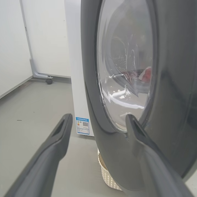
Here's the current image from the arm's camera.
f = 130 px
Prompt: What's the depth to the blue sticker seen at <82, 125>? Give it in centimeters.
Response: 62.2

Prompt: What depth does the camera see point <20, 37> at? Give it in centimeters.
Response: 93.2

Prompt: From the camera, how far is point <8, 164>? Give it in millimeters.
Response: 541

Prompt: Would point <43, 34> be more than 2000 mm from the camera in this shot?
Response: No.

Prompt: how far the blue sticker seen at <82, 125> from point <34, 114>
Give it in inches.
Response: 15.3

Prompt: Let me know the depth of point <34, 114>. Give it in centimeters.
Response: 83.5

